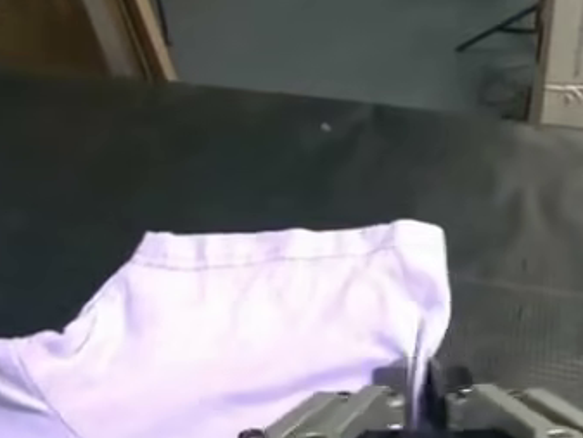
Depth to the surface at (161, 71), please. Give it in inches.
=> Roughly 45.1 inches.
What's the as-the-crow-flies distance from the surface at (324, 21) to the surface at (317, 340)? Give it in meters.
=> roughly 2.486 meters
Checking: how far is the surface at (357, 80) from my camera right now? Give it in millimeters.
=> Roughly 2127 millimeters from the viewpoint.
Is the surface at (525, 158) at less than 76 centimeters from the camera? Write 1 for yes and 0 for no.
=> 1
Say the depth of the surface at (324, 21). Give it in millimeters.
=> Roughly 2557 millimeters.
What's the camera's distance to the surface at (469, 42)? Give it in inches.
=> It's 84.6 inches away.
